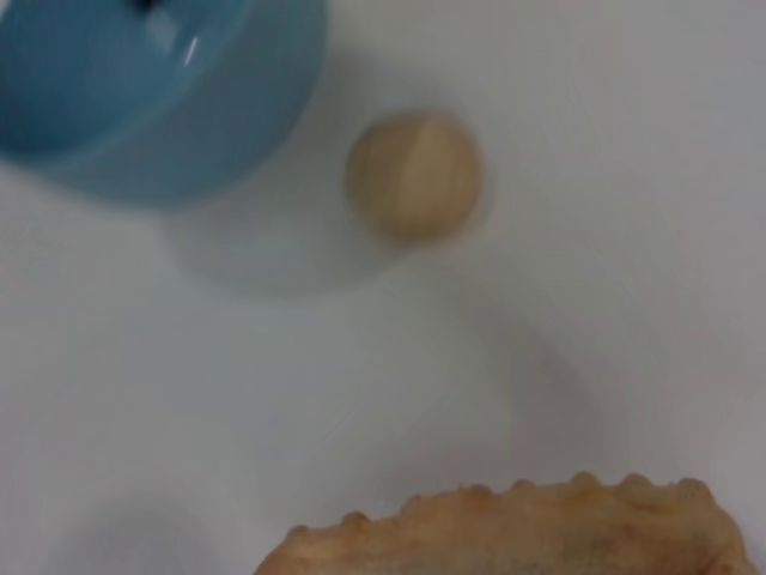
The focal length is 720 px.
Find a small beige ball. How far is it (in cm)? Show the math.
Pixel: (413, 170)
Opposite edges: (347, 181), (481, 172)
Size in the image = √((481 - 347)² + (181 - 172)²) = 134 px
Real size ≈ 6.0 cm
Depth = focal length × real size / size in the image = 720 × 6.0 / 134 = 32.2 cm
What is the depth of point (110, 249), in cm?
35.3
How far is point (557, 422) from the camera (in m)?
0.28
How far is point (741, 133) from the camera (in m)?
0.33
